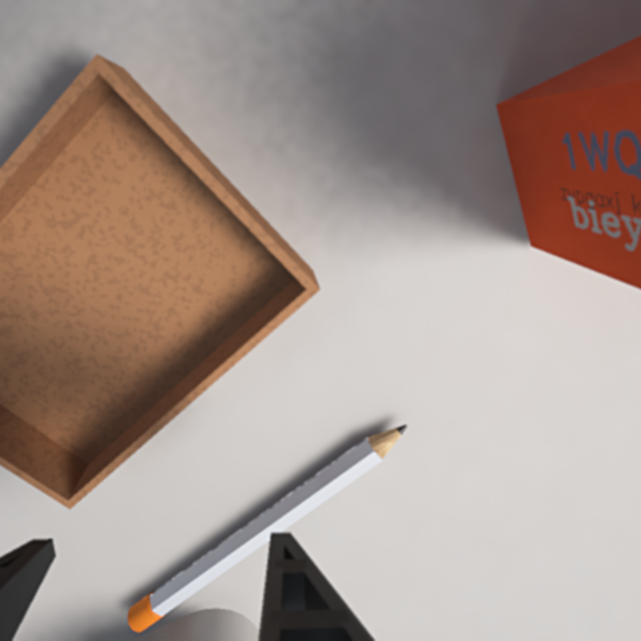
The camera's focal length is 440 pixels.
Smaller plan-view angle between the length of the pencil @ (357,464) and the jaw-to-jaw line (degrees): 39 deg
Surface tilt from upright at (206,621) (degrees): 0 deg
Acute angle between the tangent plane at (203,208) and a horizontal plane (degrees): 0 deg
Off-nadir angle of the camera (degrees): 23 deg
